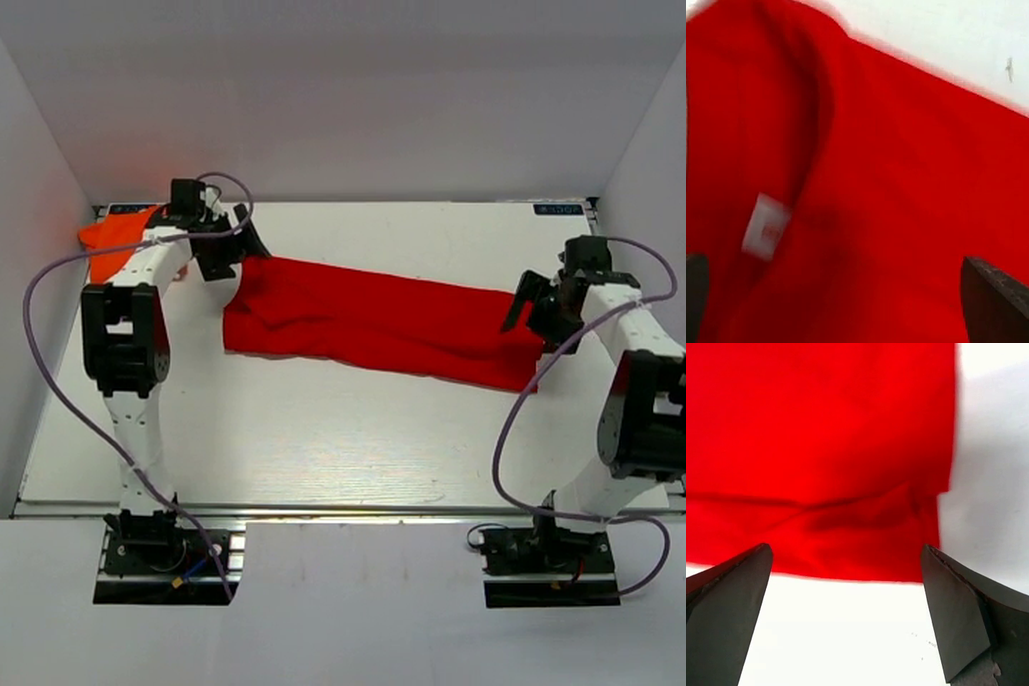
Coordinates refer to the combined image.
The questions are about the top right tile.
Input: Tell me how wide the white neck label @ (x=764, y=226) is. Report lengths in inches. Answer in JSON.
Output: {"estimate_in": 0.6}
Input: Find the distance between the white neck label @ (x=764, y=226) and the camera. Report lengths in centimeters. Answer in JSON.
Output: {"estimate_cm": 19.9}
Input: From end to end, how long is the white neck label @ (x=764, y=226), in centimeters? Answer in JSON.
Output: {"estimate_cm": 2.6}
